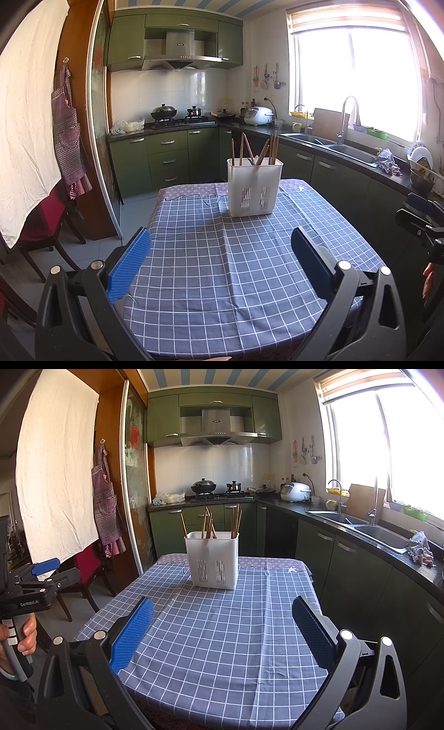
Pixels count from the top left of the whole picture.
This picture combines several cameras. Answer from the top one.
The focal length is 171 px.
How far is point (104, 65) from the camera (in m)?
1.19
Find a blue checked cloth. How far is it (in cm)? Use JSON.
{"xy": [236, 266], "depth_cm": 32.7}
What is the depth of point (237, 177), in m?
0.42
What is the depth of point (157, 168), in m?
1.83
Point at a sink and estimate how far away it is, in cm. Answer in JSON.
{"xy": [341, 147], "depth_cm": 107.9}
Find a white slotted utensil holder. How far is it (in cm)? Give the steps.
Pixel: (254, 190)
Opposite edges: (227, 187), (278, 186)
Span in the image = √((278 - 227)² + (187 - 186)²) = 51 px
True span ≈ 14.0 cm
Distance from the camera = focal length × true span / span in the image = 171 × 14.0 / 51 = 46.9 cm
